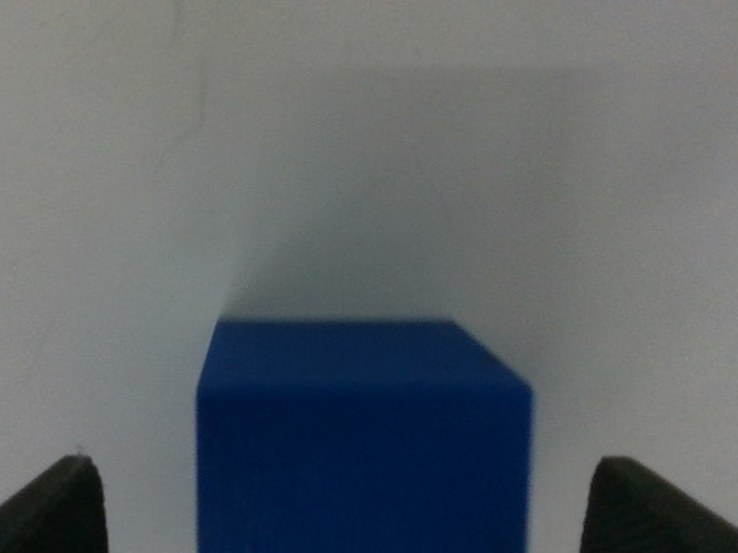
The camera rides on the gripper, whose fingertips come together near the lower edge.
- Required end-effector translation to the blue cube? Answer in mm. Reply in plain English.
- For the jaws to reach the blue cube, they need to travel 3 mm right, 18 mm up and 1 mm forward.
